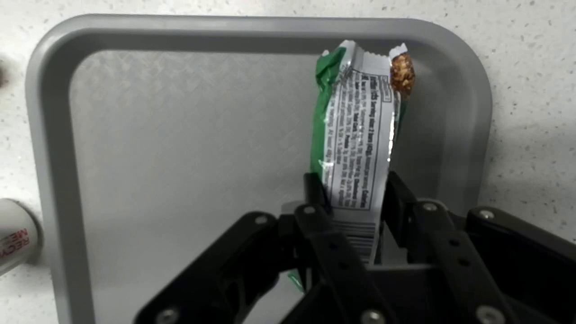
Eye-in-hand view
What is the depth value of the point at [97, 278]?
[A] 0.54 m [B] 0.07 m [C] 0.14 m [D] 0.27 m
[D] 0.27 m
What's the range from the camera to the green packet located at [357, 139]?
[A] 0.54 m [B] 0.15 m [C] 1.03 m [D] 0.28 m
[B] 0.15 m
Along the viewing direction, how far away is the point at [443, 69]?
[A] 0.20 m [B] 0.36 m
[A] 0.20 m
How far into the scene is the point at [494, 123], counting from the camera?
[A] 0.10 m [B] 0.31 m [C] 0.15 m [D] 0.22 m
[D] 0.22 m
